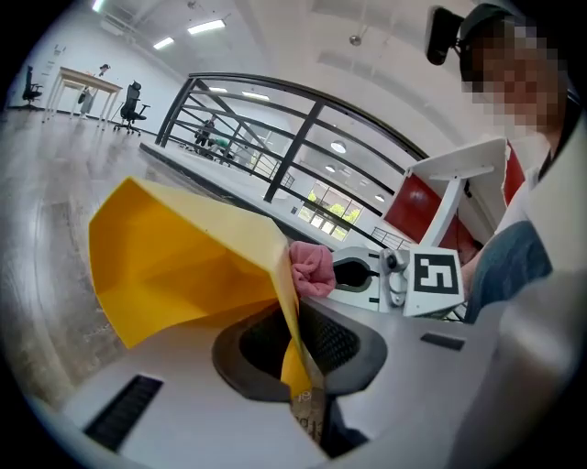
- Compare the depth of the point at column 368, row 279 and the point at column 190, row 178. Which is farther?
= point at column 190, row 178
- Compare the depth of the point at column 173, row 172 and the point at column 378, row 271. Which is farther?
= point at column 173, row 172
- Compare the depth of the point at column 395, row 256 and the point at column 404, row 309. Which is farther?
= point at column 395, row 256
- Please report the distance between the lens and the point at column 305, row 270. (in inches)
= 5.8
